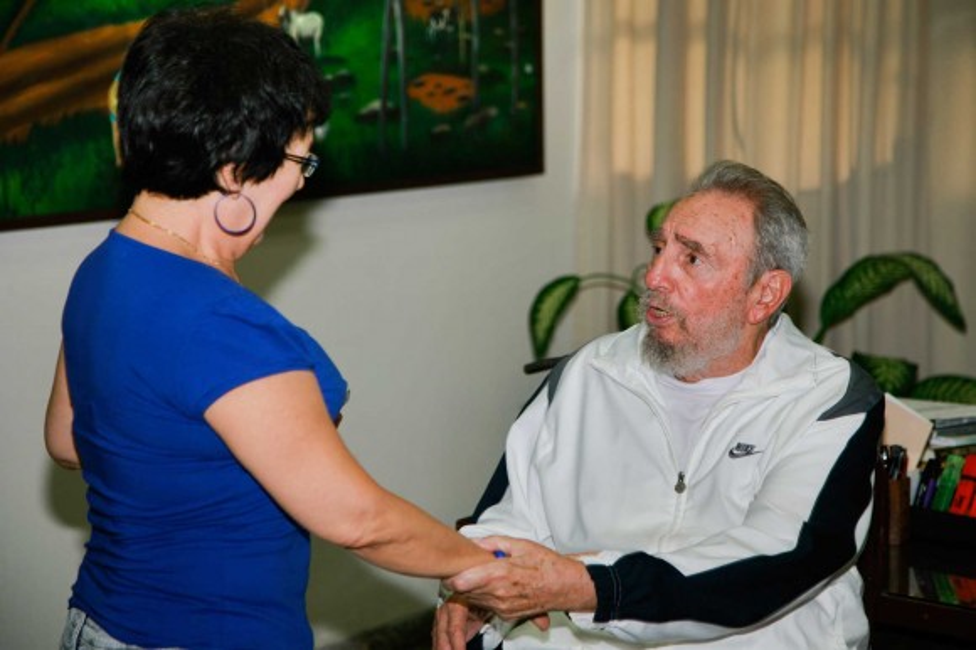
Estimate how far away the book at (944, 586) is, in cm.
268.0
